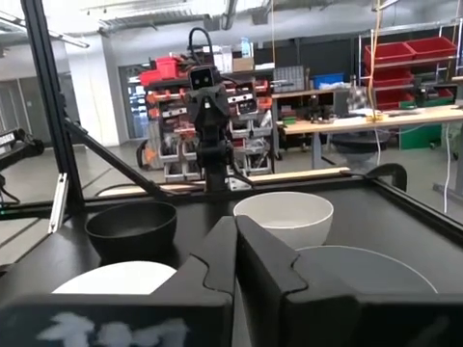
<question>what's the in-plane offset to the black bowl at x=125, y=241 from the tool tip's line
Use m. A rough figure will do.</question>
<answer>left: 0.13 meters, then down: 0.21 meters</answer>
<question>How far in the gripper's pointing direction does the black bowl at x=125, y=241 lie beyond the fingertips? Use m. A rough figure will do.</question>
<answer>0.32 meters</answer>
